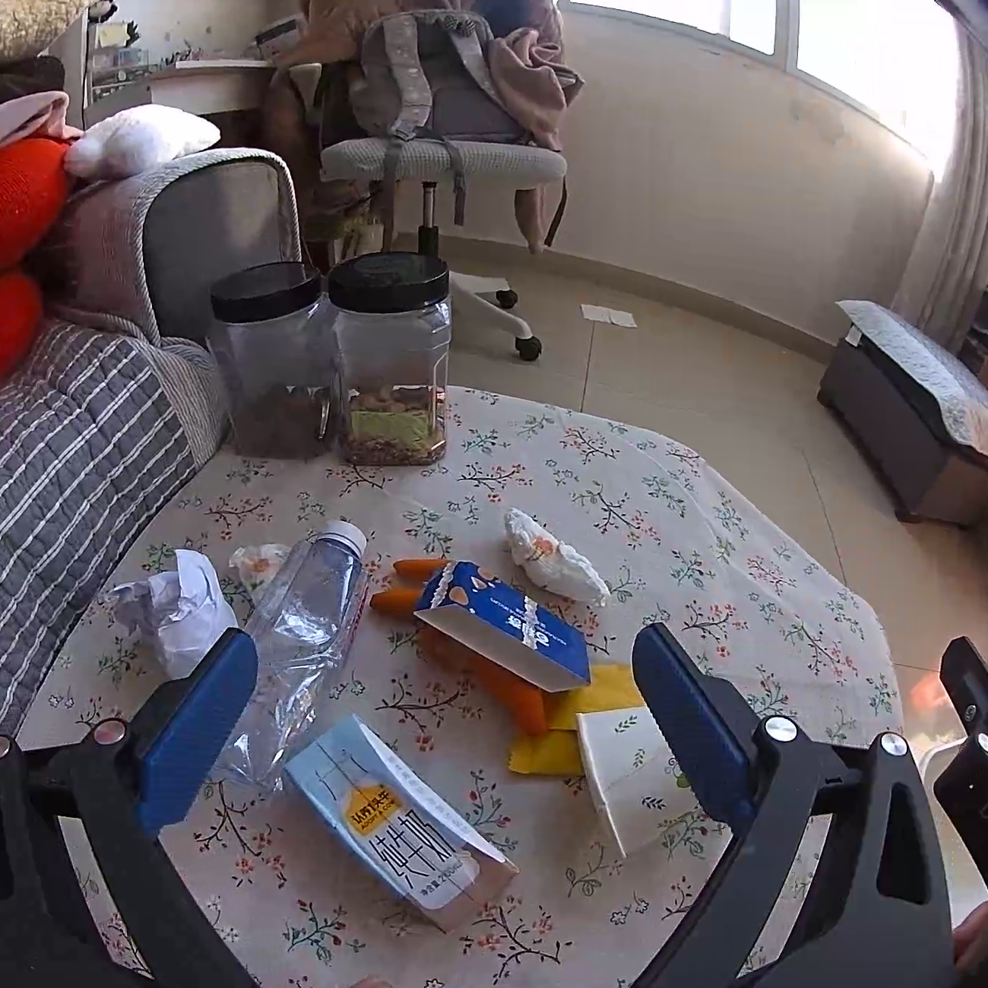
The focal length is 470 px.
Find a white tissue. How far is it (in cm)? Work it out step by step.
Location: (549, 561)
Edges: (505, 530), (606, 603)
Apparent size = sqrt((606 - 505)^2 + (603 - 530)^2) = 125 px
Actual size ≈ 8.4 cm
Distance from the camera = focal length * actual size / apparent size = 470 * 8.4 / 125 = 31.6 cm
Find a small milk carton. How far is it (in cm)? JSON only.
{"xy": [388, 818], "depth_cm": 18.4}
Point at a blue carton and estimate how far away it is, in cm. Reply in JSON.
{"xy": [469, 605], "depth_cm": 24.2}
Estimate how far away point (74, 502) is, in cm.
25.7
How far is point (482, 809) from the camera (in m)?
0.215
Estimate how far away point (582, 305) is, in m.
1.349
